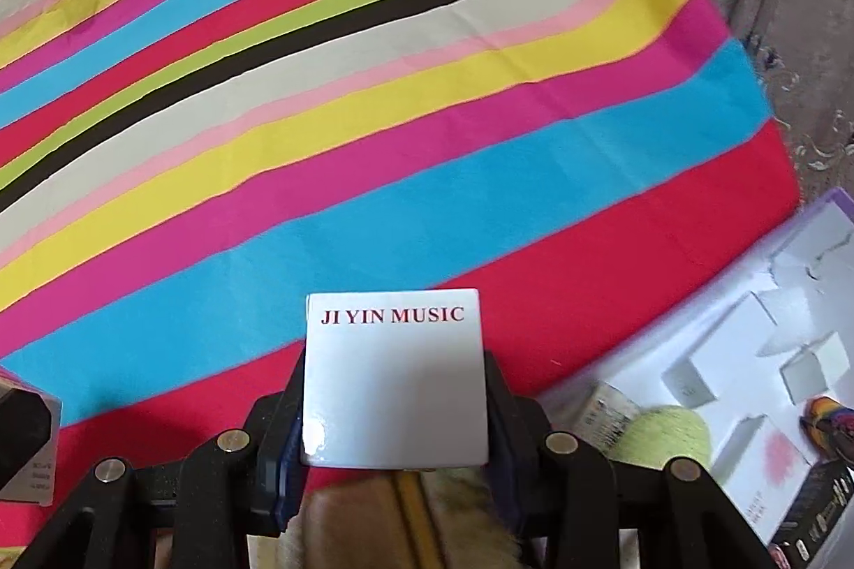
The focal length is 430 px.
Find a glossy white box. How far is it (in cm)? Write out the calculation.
Pixel: (396, 379)
Opposite edges: (303, 384), (485, 378)
Apparent size = sqrt((485 - 303)^2 + (384 - 378)^2) = 182 px
Physical size ≈ 3.9 cm
Distance = focal length * physical size / apparent size = 430 * 3.9 / 182 = 9.2 cm
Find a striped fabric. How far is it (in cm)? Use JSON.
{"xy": [424, 547], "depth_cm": 11.9}
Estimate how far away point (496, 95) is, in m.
0.253
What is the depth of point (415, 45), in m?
0.294
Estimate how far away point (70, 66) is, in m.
0.369
